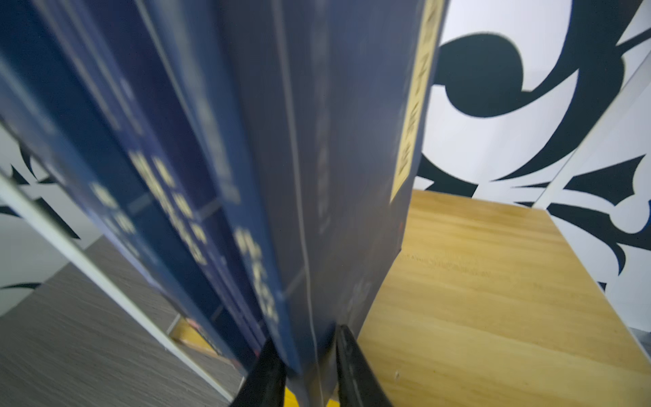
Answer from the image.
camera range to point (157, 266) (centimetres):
6.6
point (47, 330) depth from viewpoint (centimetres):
34.6
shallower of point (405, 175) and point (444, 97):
point (405, 175)
